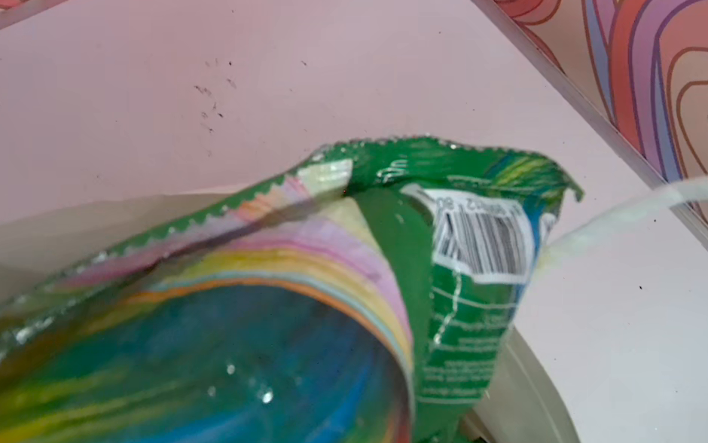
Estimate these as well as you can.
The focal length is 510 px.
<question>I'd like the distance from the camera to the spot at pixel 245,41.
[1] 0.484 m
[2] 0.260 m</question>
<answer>1</answer>
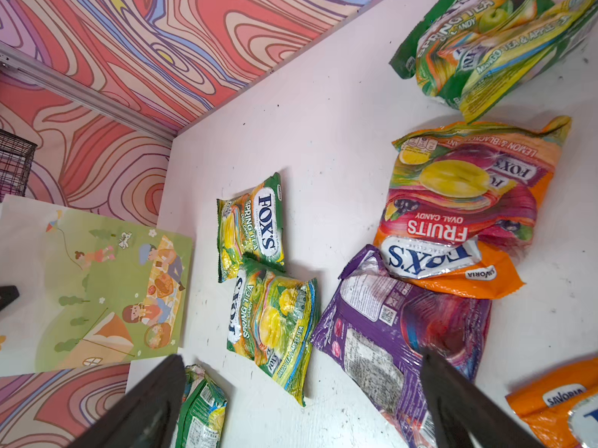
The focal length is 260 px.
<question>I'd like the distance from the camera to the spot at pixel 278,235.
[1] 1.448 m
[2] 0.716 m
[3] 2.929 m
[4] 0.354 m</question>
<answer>4</answer>
